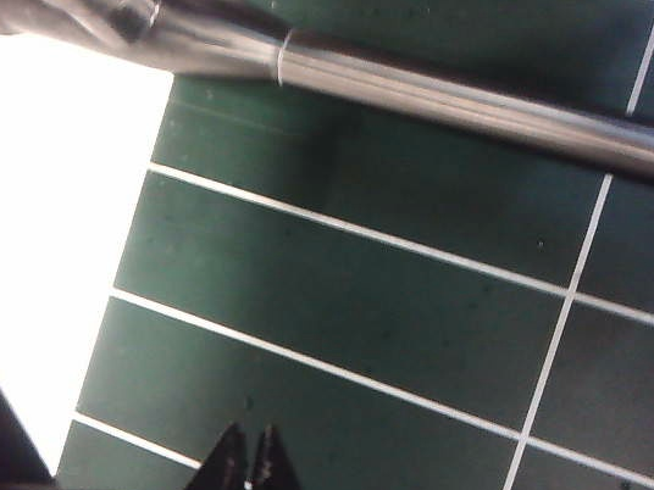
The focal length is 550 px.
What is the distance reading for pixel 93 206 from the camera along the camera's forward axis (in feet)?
1.03

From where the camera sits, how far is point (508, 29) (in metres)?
0.27

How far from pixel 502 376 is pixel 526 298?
41 mm

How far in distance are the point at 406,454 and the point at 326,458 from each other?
42 mm

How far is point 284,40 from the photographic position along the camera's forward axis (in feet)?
0.72

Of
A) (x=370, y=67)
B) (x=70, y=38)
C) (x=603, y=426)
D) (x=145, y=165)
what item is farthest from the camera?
(x=145, y=165)

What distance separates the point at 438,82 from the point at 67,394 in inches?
10.39

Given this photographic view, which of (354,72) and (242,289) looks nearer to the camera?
(354,72)

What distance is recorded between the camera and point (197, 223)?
30.5 cm

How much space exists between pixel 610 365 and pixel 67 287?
0.949 ft

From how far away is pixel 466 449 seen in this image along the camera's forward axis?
285 millimetres

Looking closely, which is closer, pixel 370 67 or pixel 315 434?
pixel 370 67

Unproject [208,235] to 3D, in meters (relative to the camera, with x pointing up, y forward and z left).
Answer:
(0.005, 0.304, 0.066)

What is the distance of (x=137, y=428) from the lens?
12.26 inches

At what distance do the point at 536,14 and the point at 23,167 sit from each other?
0.28 metres

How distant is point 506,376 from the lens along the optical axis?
28.2cm

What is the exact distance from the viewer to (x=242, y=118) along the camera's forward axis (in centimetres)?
30.1

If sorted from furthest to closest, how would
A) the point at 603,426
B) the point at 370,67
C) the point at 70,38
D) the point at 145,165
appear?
the point at 145,165 > the point at 603,426 > the point at 70,38 > the point at 370,67

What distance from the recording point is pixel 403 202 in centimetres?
29.4

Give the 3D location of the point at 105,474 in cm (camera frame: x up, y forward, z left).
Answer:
(-13.0, 31.5, 12.5)

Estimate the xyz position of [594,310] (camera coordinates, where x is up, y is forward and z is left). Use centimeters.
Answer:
(-3.2, 27.6, -13.0)

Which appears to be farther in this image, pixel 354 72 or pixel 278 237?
pixel 278 237

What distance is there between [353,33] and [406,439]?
8.32 inches
